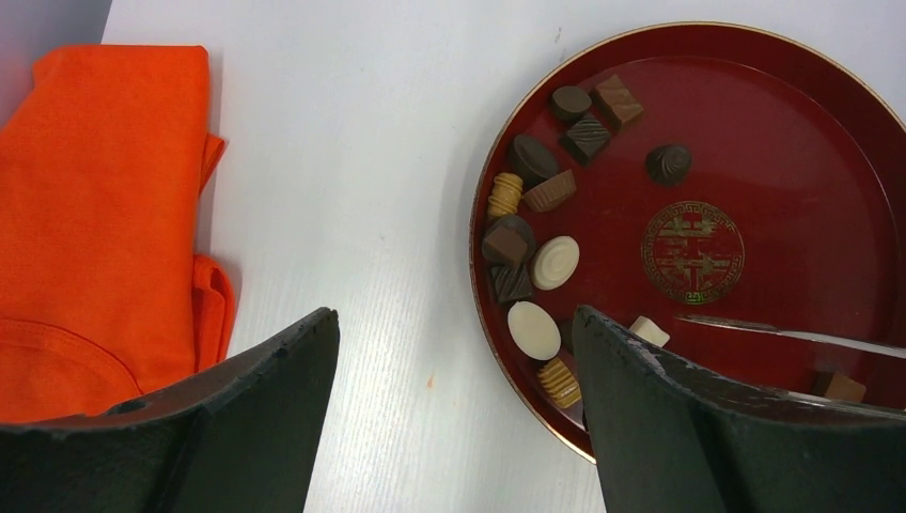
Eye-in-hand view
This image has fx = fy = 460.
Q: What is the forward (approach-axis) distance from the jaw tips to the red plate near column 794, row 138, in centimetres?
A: about 18.4 centimetres
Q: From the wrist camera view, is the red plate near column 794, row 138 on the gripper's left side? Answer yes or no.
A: no
